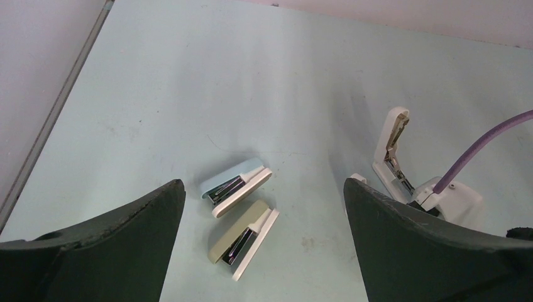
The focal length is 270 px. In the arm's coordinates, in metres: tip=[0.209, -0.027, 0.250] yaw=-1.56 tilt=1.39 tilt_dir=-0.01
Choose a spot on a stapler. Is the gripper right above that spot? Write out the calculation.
Stapler: at (234, 248)
Going straight down, the gripper lands at: (240, 250)
Offset right in the picture ~ -0.008 m
Offset up in the picture ~ 0.002 m
Picture right, in the arm's axes = (cos(yaw), sin(yaw)) = (cos(-1.56), sin(-1.56)) = (0.011, -1.000)
Picture up, in the arm's axes = (-sin(yaw), cos(yaw)) = (1.000, 0.011)
Move = offset right * picture right + offset up * picture up = -0.008 * (0.011, -1.000) + 0.002 * (1.000, 0.011) = (0.002, 0.008) m
Goal = tip + move = (0.209, -0.027) + (0.002, 0.008) = (0.211, -0.019) m
Length of the move = sqrt(0.002**2 + 0.008**2) = 0.008 m
Lined up (within 0.02 m)? 0.008 < 0.02, so yes
